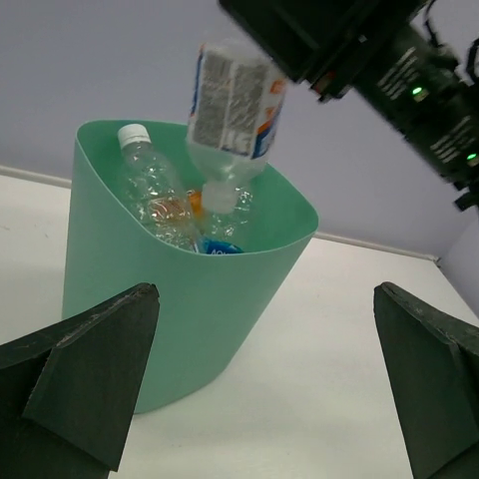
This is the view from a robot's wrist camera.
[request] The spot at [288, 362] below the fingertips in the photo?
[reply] Yes
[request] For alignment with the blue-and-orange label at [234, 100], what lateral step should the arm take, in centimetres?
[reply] Left: 3.0 cm
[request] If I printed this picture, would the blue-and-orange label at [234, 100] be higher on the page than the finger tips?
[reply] Yes
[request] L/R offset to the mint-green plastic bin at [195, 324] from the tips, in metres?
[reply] Left: 0.069 m
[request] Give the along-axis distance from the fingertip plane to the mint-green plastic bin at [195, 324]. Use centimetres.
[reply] 7.9 cm
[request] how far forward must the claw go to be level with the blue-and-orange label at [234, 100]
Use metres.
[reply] 0.192 m
